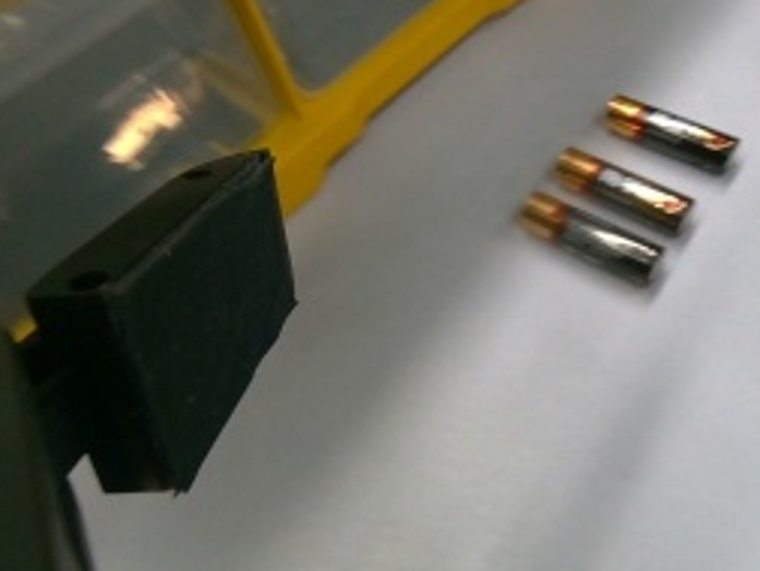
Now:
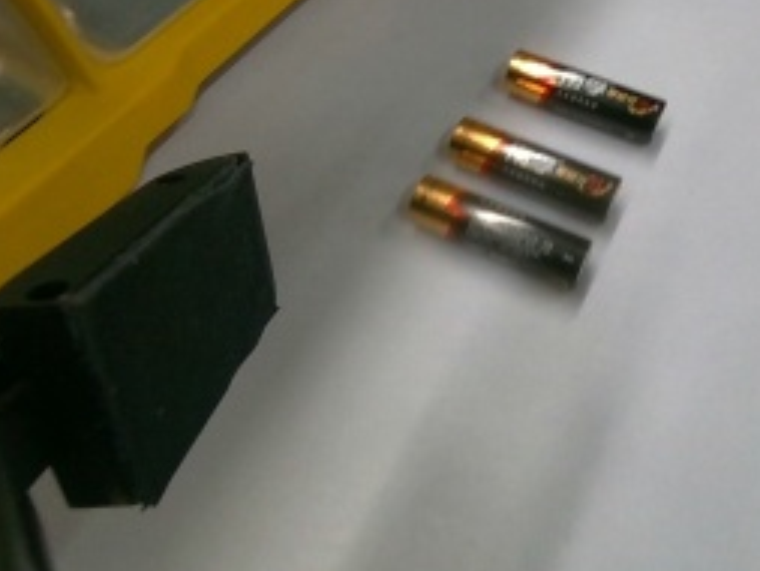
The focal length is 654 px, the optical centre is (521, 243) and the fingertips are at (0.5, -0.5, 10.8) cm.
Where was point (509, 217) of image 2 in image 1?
[597, 227]
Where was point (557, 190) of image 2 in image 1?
[640, 207]
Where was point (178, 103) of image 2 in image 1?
[352, 130]
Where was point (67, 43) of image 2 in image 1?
[284, 82]
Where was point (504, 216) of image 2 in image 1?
[593, 225]
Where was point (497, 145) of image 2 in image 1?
[594, 170]
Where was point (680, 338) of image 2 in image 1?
[735, 333]
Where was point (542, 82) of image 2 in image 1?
[634, 121]
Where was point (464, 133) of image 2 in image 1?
[567, 159]
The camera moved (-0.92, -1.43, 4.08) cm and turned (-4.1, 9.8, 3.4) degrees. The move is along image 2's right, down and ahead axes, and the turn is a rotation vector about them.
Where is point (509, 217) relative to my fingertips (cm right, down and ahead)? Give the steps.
In image 1: (597, 227)
Lens distortion: small
Corrected for the turn = (597, 227) rotated by (4.1, -9.8, -3.4) degrees = (482, 179)
Disparity in y = 179 - 217 = -38 px
Pixels from centre = 179 - 243 = -64 px
Depth = (focal length × move down - pixels from centre × move ahead) / disparity = (654 × (-1.43) - (-64) × 4.08) / (-38) = (-935.22 - (-261.12)) / (-38) = -674.1 / (-38) = 17.7 cm
Right of the camera = (x - centre x) × depth / focal length = (509 - 521) × 17.7 / 654 = -0.3 cm
Down from the camera = (y - centre y) × depth / focal length = (217 - 243) × 17.7 / 654 = -0.7 cm
From the fingertips = (right, down, depth) - fingertips = (-0.3, -0.7, 17.7) - (0.5, -0.5, 10.8) = (-0.8, -0.2, 6.9) cm
Is that point where the fingertips would close? no
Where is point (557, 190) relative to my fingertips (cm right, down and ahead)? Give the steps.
In image 1: (640, 207)
Lens distortion: small
Corrected for the turn = (640, 207) rotated by (4.1, -9.8, -3.4) degrees = (524, 157)
Disparity in x = 524 - 557 = -33 px
Pixels from centre = 524 - 521 = 3 px
Depth = (focal length × move right - pixels from centre × move ahead) / disparity = (654 × (-0.92) - 3 × 4.08) / (-33) = (-601.68 - 12.24) / (-33) = -613.92 / (-33) = 18.6 cm
Right of the camera = (x - centre x) × depth / focal length = (557 - 521) × 18.6 / 654 = 1.0 cm
Down from the camera = (y - centre y) × depth / focal length = (190 - 243) × 18.6 / 654 = -1.5 cm
From the fingertips = (right, down, depth) - fingertips = (1.0, -1.5, 18.6) - (0.5, -0.5, 10.8) = (0.5, -1.0, 7.8) cm
Is that point where the fingertips would close? no
